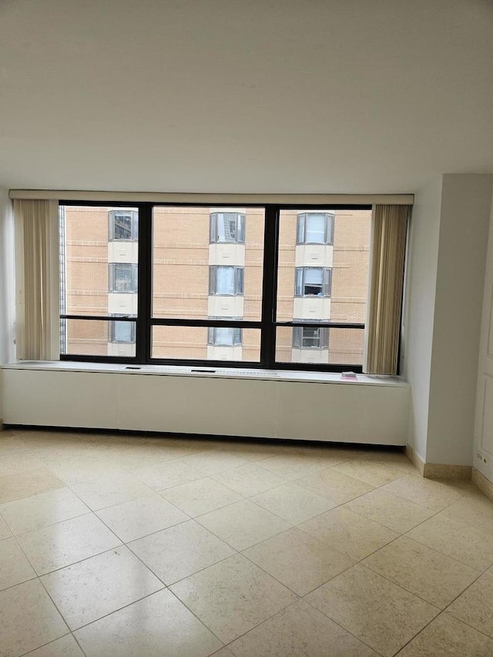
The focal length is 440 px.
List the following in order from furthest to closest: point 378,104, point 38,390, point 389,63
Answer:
point 38,390
point 378,104
point 389,63

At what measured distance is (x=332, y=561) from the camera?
2.45 m

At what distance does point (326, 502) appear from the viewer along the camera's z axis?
10.4 ft

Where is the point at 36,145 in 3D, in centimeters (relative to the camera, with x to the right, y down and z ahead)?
(-145, -126, 302)

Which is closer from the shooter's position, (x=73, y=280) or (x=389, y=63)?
(x=389, y=63)

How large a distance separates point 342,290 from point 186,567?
3051 millimetres

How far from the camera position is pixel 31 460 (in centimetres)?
378

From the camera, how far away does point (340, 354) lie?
4.62 meters

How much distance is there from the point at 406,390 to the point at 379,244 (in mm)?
1428

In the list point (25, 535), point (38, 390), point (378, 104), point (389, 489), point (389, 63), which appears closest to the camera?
point (389, 63)

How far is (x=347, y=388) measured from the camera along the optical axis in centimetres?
418

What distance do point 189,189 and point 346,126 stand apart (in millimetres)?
2076

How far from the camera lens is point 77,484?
3.33 m

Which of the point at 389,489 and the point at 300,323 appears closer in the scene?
the point at 389,489

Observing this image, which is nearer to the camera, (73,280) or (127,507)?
(127,507)

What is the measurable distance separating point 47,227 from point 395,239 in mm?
3531

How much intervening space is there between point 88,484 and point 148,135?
2.54m

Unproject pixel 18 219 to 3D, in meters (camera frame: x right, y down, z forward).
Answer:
(-2.37, -1.13, 4.56)

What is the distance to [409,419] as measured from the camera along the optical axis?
13.4 ft

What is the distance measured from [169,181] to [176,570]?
3.09 metres

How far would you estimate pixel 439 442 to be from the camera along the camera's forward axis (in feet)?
11.9

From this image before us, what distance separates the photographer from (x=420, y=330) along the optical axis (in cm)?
385

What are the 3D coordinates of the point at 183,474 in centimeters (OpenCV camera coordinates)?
(-51, 120, 359)
